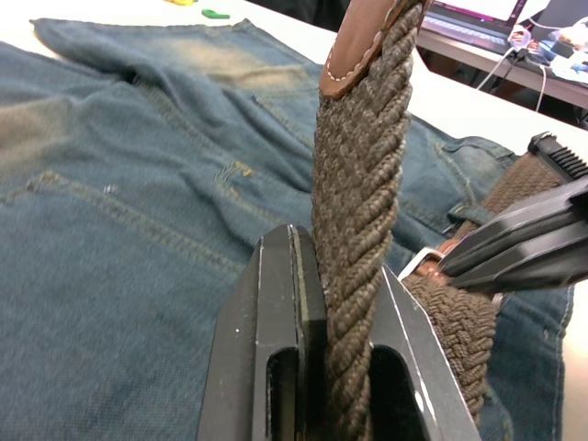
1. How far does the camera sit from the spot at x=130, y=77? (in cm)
30.6 cm
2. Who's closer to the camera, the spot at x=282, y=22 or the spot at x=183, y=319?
the spot at x=183, y=319
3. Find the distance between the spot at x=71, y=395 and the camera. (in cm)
13.3 cm
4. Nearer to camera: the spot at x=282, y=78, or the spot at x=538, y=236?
the spot at x=538, y=236
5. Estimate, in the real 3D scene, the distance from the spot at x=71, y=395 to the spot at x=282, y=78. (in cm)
36.4 cm
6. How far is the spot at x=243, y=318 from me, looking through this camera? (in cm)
6.3 cm
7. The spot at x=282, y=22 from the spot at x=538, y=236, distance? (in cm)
60.5 cm
